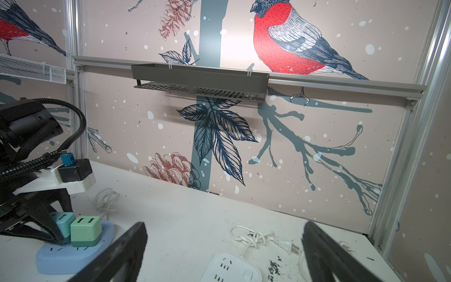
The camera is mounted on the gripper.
1. Identify the direction, left or right, in which the teal plug near (x=63, y=218) must move to be horizontally centred in the picture.
Right
2. Is the light blue socket block near (x=64, y=259) situated farther than 0.2 m from the tips of the gripper's fingers, straight-line?
Yes
